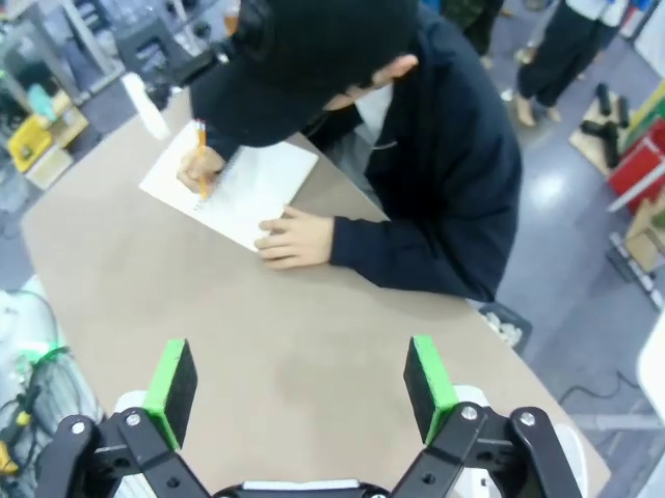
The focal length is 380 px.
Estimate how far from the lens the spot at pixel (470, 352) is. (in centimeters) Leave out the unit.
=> 56.3
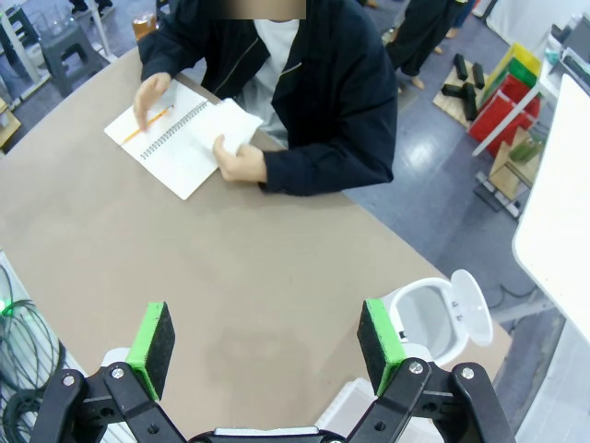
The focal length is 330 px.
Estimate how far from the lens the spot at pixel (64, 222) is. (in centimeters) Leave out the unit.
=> 57.8
